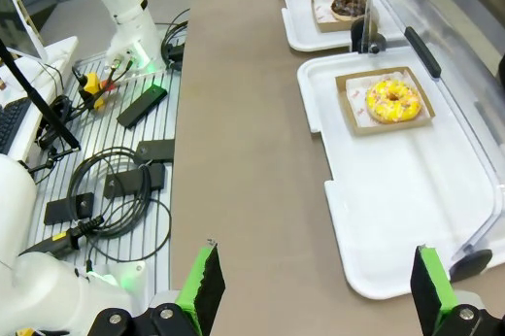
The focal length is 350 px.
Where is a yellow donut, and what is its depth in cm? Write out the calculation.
Pixel: (392, 103)
Edge pixels: (366, 101), (420, 101)
Size in the image = 420 - 366 = 54 px
Real size ≈ 9.3 cm
Distance from the camera = focal length * real size / size in the image = 350 * 9.3 / 54 = 60.3 cm
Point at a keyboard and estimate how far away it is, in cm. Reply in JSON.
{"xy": [4, 118], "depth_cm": 83.5}
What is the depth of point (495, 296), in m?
0.40
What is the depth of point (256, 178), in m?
0.55
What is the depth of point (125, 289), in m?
0.59
